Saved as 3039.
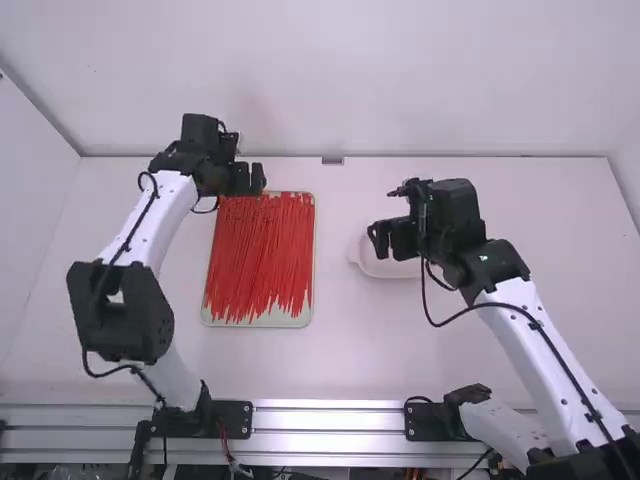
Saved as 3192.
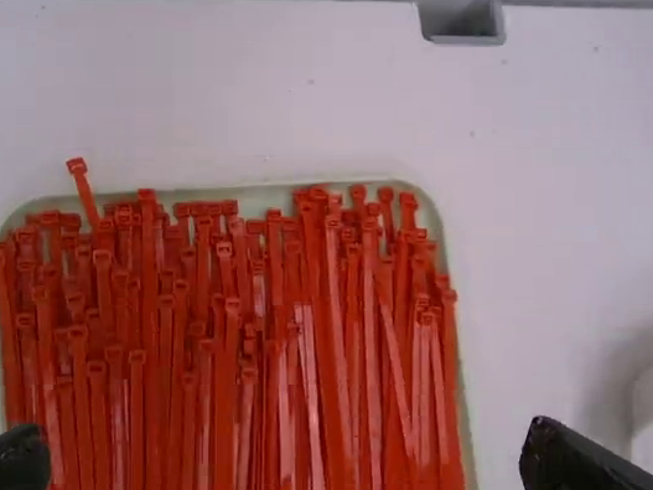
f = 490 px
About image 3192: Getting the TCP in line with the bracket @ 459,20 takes 13.2 centimetres to the right and 8.2 centimetres up.
